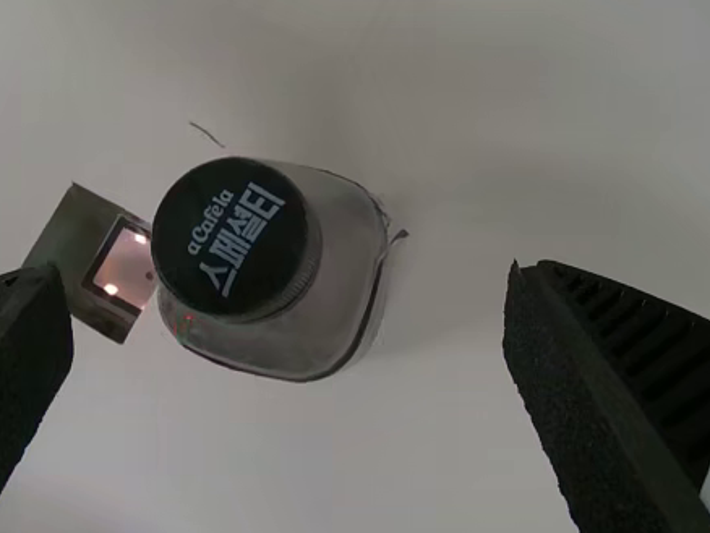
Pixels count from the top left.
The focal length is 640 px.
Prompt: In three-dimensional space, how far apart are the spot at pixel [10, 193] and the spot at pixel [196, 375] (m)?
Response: The distance is about 0.141 m.

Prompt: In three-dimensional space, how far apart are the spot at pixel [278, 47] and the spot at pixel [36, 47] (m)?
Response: The distance is about 0.136 m.

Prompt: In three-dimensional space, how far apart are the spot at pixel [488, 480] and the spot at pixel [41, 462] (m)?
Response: The distance is about 0.212 m.

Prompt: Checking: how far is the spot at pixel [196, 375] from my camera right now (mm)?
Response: It's about 306 mm away.

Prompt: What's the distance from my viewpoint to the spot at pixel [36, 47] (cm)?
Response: It's about 34.0 cm away.

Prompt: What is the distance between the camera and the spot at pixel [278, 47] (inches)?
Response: The spot at pixel [278, 47] sits about 13.0 in away.

